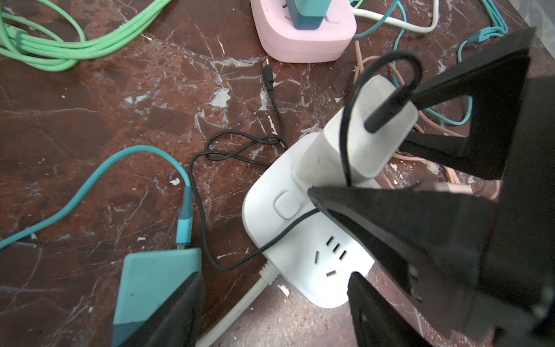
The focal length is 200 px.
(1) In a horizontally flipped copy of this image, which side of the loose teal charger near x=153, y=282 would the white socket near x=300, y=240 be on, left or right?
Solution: left
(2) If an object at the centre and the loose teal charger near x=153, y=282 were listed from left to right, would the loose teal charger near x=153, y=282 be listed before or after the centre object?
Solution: before
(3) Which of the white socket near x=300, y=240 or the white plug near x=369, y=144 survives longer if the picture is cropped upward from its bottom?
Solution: the white plug
